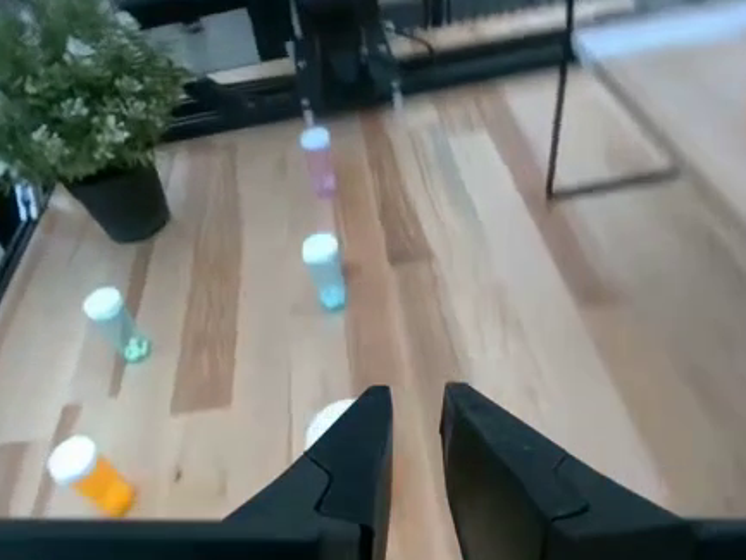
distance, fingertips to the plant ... 43.6 centimetres
